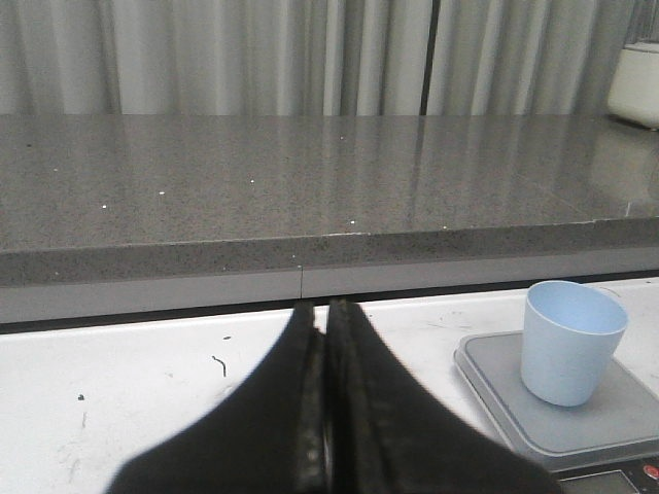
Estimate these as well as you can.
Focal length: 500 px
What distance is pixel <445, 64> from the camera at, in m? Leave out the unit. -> 1.17
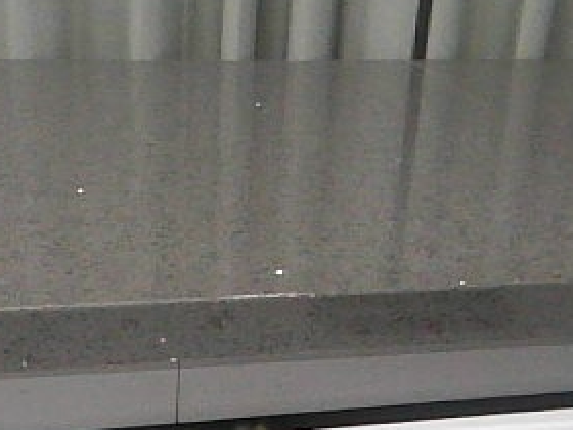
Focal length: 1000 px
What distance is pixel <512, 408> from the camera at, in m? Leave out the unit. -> 0.66
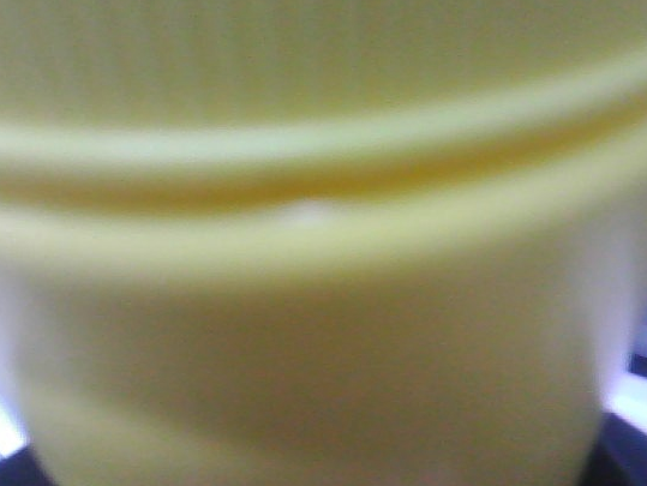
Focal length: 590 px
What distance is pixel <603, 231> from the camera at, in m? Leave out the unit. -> 0.34
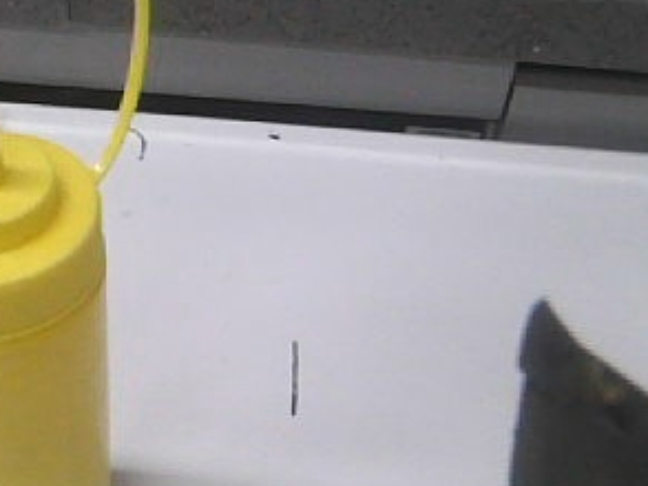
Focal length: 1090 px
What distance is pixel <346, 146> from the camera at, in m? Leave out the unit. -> 0.56
